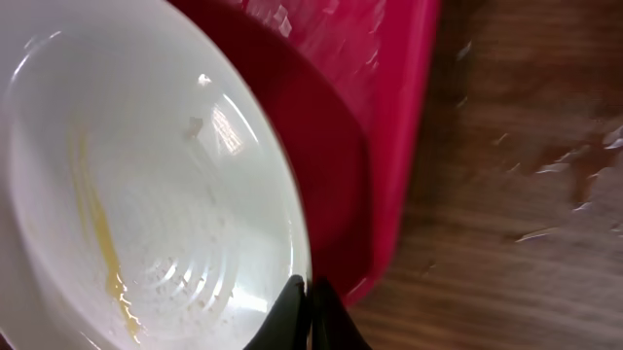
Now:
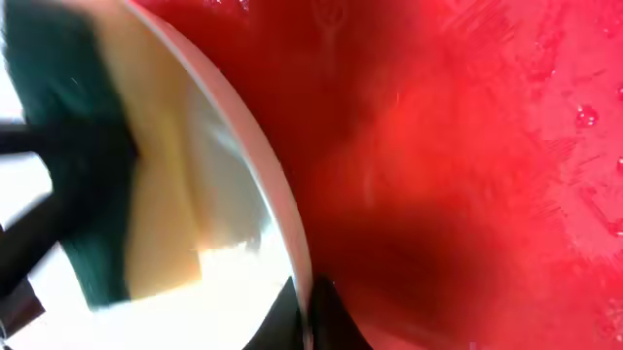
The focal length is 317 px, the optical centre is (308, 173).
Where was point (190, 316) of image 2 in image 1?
out of view
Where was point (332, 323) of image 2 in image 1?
on the gripper
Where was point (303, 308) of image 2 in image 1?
on the gripper
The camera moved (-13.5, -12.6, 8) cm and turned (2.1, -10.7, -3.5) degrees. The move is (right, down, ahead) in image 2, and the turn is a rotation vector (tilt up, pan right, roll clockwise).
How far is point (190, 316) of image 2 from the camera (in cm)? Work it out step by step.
Same point in image 1: out of view, so can't triangulate
Depth by eye: about 12.1 cm
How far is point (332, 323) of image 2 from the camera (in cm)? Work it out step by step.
Same point in image 1: it moves with the camera, so can't triangulate
Depth by eye: about 6.4 cm
